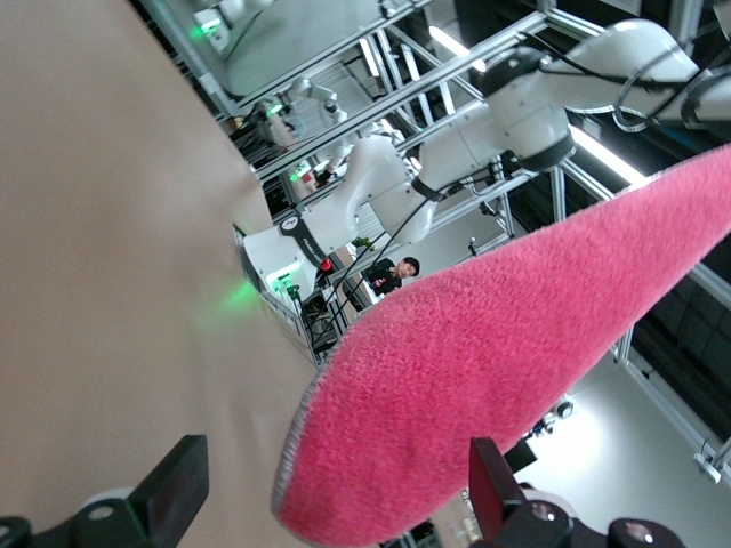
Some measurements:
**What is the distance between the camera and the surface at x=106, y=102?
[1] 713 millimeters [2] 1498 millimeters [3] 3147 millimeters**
[1] 713 millimeters

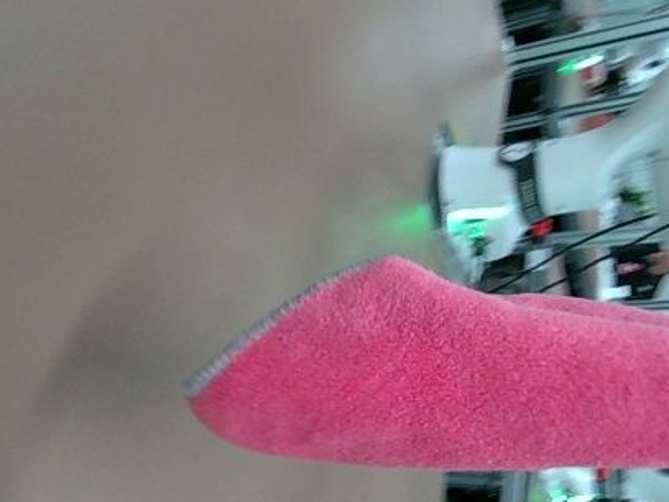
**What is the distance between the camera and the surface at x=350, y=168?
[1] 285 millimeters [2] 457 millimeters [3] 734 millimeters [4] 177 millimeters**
[3] 734 millimeters

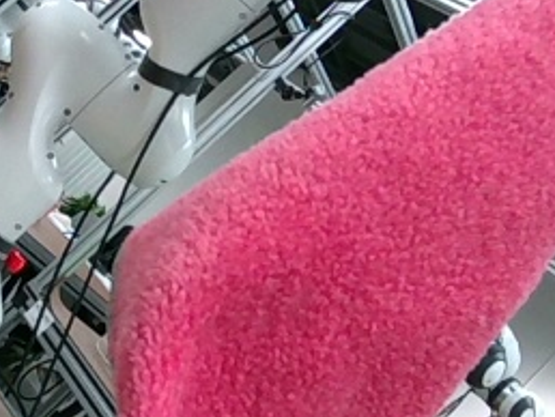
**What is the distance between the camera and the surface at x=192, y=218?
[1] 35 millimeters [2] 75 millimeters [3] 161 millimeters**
[3] 161 millimeters

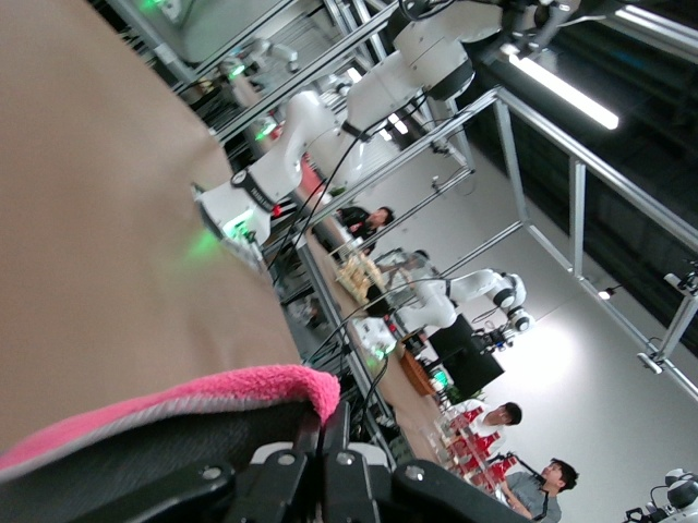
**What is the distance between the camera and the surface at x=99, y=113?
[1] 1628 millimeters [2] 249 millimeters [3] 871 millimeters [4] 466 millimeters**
[3] 871 millimeters

